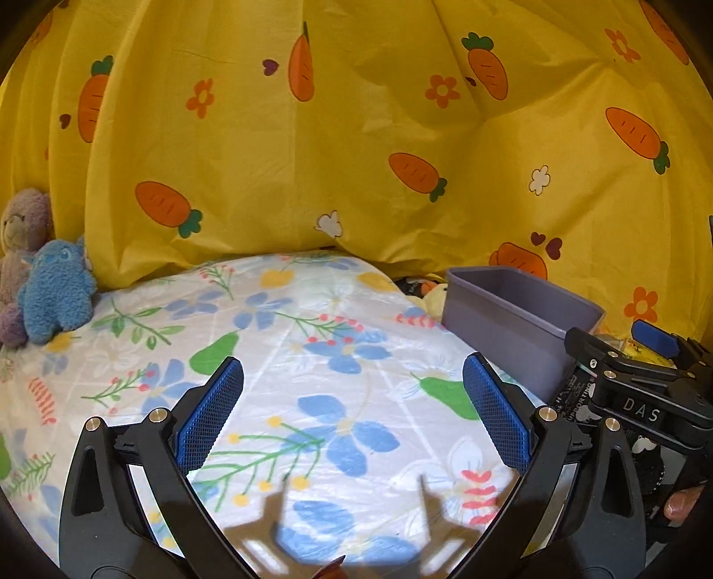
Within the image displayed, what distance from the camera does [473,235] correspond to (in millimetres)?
665

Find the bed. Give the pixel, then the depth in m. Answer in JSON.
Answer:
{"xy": [312, 356], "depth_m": 0.321}

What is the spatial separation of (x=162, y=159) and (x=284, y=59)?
300 mm

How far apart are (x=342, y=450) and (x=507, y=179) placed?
0.643m

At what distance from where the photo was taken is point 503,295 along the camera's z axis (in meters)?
0.492

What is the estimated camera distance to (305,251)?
1.892 ft

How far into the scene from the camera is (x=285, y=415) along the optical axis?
0.236 metres

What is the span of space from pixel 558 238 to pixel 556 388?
0.377 m

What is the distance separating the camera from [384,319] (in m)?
0.397

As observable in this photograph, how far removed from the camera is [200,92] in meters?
0.368

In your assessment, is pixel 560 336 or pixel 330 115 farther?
pixel 330 115

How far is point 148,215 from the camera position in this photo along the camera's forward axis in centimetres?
42.3

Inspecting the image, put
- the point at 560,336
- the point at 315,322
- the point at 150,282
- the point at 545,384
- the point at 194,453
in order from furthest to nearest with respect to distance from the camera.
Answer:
the point at 150,282, the point at 315,322, the point at 545,384, the point at 560,336, the point at 194,453

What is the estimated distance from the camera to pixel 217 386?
8.5cm

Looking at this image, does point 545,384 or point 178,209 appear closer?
point 545,384

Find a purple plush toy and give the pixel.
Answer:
(20, 241)

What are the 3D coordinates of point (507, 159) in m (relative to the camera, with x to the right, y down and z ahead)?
(0.373, -0.300, 0.530)

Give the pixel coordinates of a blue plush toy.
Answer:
(55, 293)

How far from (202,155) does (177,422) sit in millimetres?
515

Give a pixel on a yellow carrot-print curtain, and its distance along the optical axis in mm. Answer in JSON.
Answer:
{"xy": [356, 134], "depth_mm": 526}

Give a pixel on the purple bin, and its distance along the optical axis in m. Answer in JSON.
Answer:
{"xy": [513, 321], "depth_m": 0.280}

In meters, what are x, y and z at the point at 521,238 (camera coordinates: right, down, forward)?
(0.379, -0.103, 0.520)
